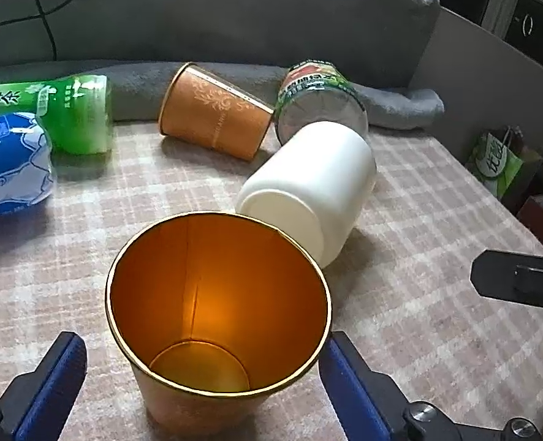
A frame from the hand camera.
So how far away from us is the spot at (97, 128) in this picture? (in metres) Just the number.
0.249
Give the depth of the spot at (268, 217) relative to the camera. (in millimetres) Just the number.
215
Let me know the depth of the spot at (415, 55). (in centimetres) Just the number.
48.9
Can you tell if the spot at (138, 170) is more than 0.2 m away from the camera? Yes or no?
Yes
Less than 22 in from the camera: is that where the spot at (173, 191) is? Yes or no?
Yes
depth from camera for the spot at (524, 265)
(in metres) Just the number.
0.121
